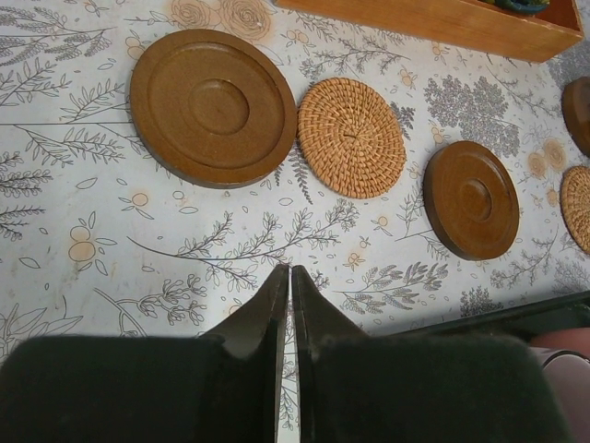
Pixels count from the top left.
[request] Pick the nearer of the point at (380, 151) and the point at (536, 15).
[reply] Comparing how far the point at (380, 151) and the point at (536, 15) are from the camera, the nearer is the point at (380, 151).
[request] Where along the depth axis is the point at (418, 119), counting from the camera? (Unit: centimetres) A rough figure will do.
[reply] The estimated depth of the point at (418, 119) from the camera is 32 cm.
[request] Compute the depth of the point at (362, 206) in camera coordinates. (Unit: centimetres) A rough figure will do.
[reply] As far as I can tell, the point at (362, 206) is 28 cm from the camera.
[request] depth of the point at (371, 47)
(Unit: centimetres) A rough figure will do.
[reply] The depth at the point at (371, 47) is 31 cm.
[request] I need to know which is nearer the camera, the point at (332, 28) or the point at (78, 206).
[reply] Of the point at (332, 28) and the point at (78, 206), the lower depth value goes to the point at (78, 206).
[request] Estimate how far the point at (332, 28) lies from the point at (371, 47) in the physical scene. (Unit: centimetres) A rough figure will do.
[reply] The point at (371, 47) and the point at (332, 28) are 4 cm apart.
